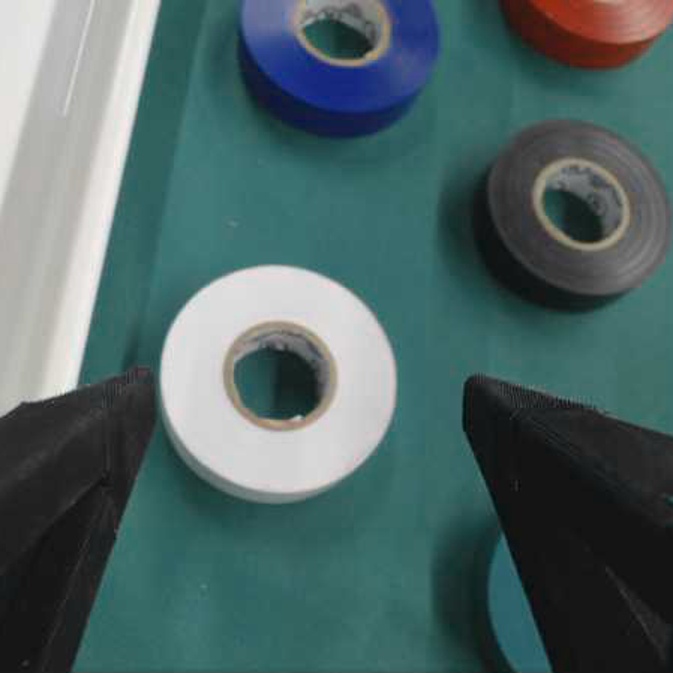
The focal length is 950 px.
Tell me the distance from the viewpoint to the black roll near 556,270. 0.328 m, roughly.
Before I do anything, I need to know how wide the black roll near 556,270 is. I'd put it at 0.067 m.
